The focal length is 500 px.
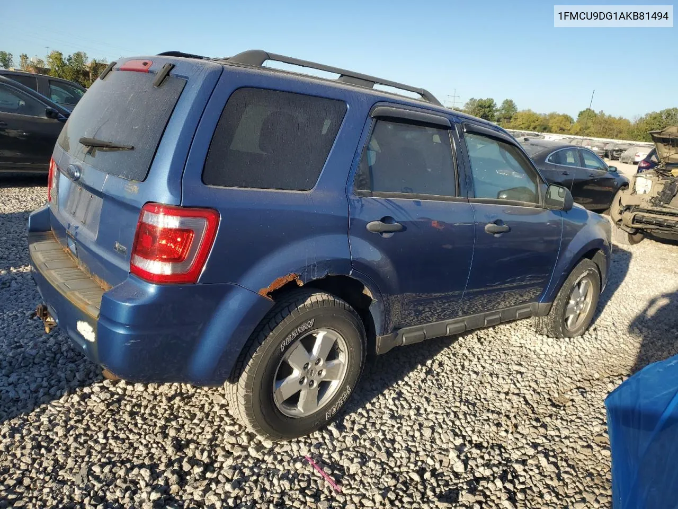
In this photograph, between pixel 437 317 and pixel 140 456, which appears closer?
pixel 140 456

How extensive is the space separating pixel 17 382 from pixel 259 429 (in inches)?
60.4

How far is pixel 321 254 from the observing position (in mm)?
2486

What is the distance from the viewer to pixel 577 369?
13.1 ft

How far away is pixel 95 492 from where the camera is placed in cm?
223

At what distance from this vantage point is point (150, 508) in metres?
2.18

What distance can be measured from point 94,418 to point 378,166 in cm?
210

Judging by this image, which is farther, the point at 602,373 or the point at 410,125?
the point at 602,373

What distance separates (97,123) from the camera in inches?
105

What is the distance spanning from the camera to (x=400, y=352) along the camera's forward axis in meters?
3.93

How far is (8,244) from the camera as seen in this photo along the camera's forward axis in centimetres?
516

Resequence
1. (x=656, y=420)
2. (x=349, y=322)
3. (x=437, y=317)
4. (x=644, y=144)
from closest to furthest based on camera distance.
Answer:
(x=656, y=420) → (x=349, y=322) → (x=437, y=317) → (x=644, y=144)

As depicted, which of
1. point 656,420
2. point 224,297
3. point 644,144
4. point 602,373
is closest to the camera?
point 656,420

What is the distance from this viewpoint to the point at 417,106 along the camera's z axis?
3.11 meters

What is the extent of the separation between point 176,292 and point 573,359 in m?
3.43

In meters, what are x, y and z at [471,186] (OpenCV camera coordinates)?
(0.89, -0.46, 3.33)

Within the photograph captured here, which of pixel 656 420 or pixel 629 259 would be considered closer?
pixel 656 420

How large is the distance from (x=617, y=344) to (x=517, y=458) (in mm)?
2350

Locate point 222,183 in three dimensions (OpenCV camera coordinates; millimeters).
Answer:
(-520, -316, 2219)

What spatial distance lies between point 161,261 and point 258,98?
90 centimetres

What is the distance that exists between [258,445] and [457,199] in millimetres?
1915

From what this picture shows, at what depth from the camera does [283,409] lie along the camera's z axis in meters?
2.64

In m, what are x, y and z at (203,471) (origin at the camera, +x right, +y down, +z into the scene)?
(-0.67, 1.07, 2.45)
